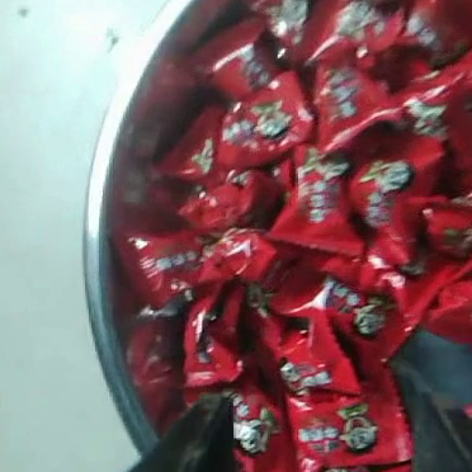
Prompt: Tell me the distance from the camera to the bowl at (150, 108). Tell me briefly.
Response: Approximately 21.9 cm.

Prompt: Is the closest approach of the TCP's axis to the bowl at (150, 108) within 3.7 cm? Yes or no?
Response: no

